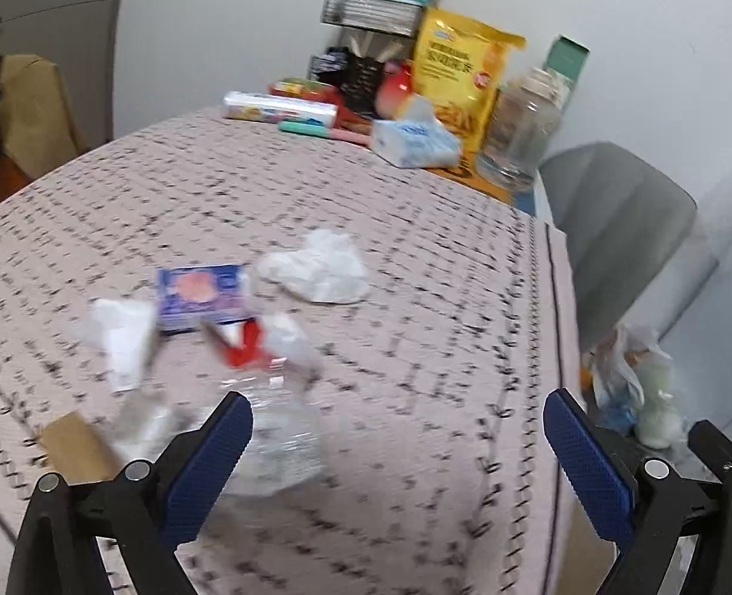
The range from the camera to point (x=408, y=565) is 159 millimetres.
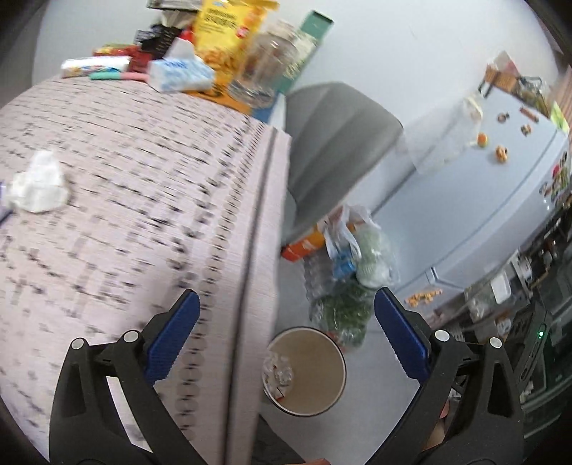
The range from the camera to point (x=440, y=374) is 44 millimetres.
